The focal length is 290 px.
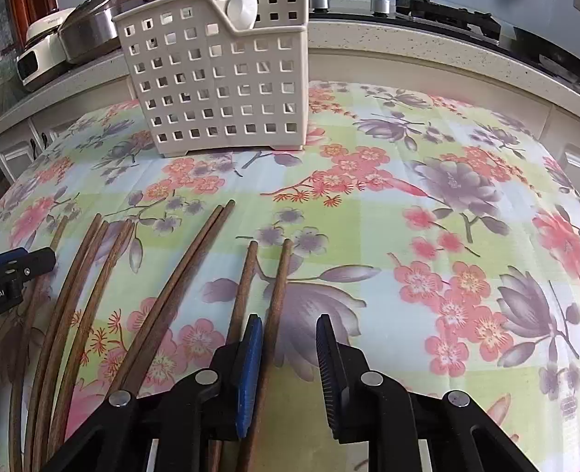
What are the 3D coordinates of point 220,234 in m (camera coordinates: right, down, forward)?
(-0.044, -0.001, 0.177)

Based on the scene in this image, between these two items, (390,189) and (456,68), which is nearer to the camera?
(390,189)

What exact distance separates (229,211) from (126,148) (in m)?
0.196

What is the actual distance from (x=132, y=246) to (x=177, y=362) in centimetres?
9.5

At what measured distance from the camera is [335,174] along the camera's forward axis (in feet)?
0.699

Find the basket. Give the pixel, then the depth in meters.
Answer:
[217,73], 0.188 meters

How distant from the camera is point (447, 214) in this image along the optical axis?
18.1 centimetres

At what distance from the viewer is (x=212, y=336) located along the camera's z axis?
5.18 inches

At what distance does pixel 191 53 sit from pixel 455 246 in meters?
0.229

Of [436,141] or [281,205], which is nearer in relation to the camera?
[281,205]

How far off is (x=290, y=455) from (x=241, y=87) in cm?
23.3

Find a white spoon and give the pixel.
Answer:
[242,8]

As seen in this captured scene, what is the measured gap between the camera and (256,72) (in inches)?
7.31

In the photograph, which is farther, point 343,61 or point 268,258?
point 343,61

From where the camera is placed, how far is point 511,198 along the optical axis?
193 millimetres

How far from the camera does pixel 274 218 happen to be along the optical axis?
0.184 meters

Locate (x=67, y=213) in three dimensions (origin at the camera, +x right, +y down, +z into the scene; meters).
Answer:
(-0.212, -0.025, 0.212)

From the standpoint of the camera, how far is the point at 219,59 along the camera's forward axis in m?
0.178

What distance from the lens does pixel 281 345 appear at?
0.127 metres
